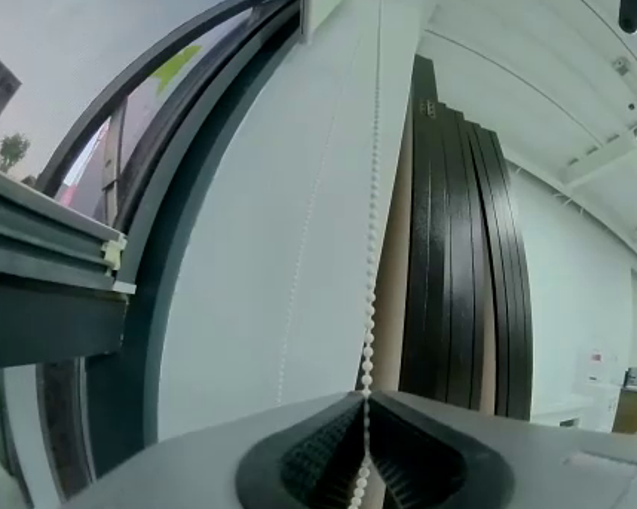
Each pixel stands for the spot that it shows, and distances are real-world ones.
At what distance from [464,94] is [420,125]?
5.322 feet

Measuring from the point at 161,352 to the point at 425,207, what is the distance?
43.9cm

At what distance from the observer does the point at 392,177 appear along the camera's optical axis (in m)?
0.307

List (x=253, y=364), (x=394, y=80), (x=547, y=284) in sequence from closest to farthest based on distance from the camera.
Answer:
1. (x=253, y=364)
2. (x=394, y=80)
3. (x=547, y=284)

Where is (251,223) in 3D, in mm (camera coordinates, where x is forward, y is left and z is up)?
(288, 85, 40)

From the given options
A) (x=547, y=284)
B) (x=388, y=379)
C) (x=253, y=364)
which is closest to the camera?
(x=253, y=364)

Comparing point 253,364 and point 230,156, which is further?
point 230,156

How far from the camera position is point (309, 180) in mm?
306

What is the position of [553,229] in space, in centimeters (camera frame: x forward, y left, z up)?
(142.9, -215.9, 32.9)

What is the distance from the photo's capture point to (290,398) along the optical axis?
9.11 inches

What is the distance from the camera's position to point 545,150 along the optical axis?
133.8 centimetres

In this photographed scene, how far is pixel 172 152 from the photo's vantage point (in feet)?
0.809

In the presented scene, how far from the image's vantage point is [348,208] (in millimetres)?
298

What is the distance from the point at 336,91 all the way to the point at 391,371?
1.540ft

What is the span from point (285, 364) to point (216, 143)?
297 mm

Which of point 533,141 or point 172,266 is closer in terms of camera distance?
point 172,266

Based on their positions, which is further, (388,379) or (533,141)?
(533,141)

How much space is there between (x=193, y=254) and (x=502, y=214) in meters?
0.678

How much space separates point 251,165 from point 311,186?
0.293 ft

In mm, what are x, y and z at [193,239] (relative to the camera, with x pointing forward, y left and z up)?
(282, 161, 22)

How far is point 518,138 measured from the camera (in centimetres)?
140.6

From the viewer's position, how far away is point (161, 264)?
0.244 meters

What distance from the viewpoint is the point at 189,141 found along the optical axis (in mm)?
268
